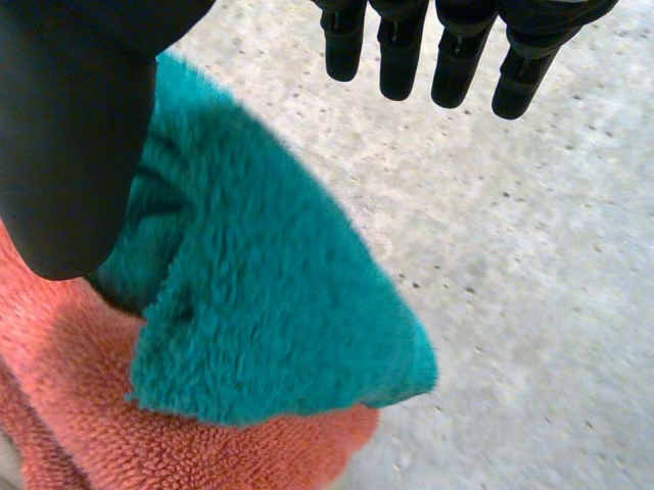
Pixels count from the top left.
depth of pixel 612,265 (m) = 0.533
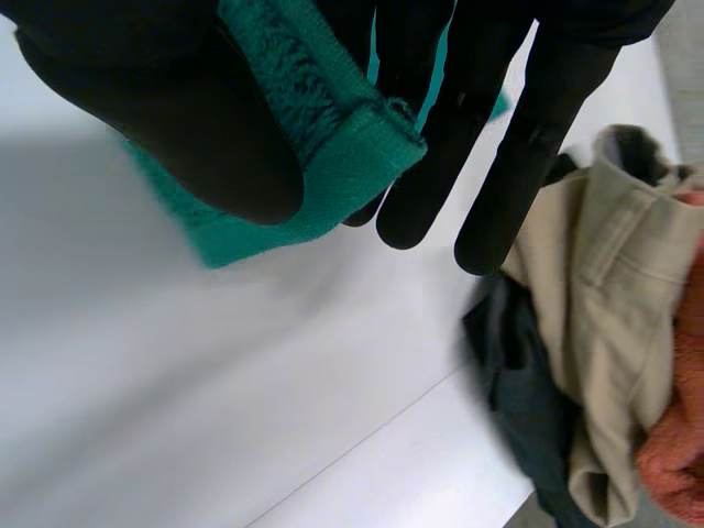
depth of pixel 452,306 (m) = 0.294
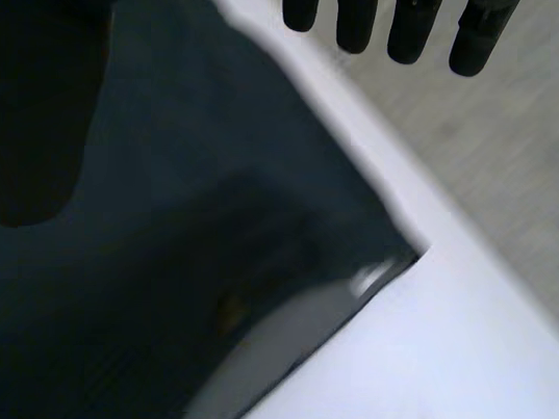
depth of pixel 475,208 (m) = 0.620
